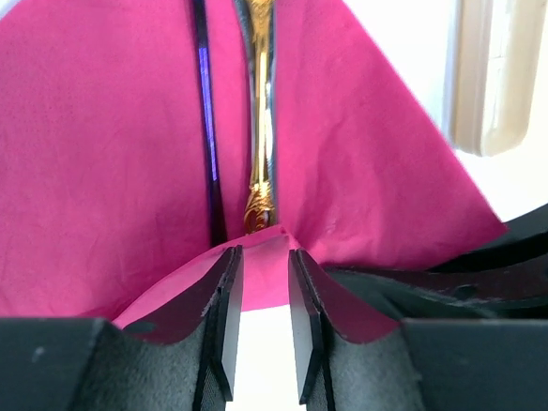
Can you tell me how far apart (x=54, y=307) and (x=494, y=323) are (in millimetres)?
167

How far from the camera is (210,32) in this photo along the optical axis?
150mm

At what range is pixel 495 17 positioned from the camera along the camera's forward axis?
0.199 meters

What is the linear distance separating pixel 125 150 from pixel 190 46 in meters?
0.049

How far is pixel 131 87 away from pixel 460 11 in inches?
7.26

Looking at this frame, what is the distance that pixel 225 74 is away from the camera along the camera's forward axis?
0.517ft

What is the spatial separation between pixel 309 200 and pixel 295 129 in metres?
0.037

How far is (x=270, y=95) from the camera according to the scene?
0.167 m

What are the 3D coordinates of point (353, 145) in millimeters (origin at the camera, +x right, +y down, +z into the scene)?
(41, -30, 190)

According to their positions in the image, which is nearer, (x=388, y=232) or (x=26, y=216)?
(x=26, y=216)

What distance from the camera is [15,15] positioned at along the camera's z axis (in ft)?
0.395

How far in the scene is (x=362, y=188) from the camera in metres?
0.190

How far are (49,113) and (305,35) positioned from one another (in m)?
0.111

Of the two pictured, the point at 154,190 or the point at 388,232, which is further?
the point at 388,232

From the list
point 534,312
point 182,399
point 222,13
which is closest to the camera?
point 182,399

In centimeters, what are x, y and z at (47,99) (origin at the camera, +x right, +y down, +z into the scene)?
(-8.1, -3.8, 13.1)

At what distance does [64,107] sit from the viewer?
0.134 m

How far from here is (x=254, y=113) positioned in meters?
0.166

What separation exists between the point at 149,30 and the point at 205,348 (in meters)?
0.121

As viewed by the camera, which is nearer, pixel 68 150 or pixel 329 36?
pixel 68 150

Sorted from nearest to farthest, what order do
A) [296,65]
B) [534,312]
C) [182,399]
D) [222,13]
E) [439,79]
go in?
[182,399]
[534,312]
[222,13]
[296,65]
[439,79]

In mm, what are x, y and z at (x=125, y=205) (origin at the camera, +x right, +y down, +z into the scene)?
(-62, 0, 154)

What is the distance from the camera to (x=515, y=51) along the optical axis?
0.731ft
